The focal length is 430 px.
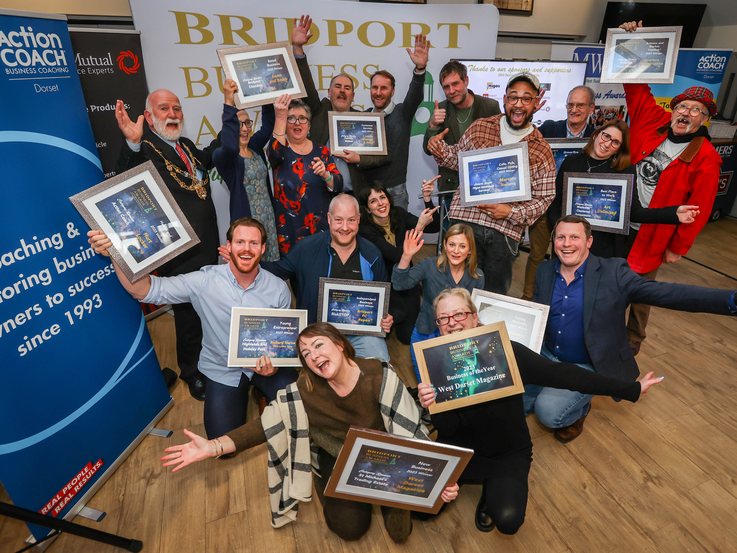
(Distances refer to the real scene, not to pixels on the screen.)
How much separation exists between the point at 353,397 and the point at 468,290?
4.42ft

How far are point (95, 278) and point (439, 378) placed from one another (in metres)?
1.90

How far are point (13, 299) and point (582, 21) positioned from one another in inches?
299

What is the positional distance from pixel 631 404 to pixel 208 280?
9.93 ft

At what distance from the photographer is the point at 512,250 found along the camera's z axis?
3.39 meters

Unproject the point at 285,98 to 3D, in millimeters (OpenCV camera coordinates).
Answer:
(-623, -1335, 3238)

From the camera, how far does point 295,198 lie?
350 cm

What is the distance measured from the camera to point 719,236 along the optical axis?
6.02 meters

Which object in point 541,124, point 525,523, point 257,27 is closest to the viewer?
point 525,523

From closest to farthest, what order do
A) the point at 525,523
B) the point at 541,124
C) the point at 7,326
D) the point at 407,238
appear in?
the point at 7,326
the point at 525,523
the point at 407,238
the point at 541,124

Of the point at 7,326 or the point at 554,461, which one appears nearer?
the point at 7,326

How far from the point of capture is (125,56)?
3.40 meters

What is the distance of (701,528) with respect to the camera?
2272 millimetres

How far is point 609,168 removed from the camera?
10.8ft

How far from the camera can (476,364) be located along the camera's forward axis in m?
1.99

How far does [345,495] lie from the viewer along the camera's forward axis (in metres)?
1.93

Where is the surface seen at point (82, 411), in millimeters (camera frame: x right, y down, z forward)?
(-1532, 724, 2302)

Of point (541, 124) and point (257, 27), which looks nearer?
point (257, 27)

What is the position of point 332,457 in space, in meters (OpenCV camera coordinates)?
(-0.19, 0.93, 2.21)

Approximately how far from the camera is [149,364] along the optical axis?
2.80 m

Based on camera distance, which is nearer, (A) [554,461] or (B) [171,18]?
(A) [554,461]

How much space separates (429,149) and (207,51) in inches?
88.4

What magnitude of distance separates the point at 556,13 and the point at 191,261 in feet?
20.5
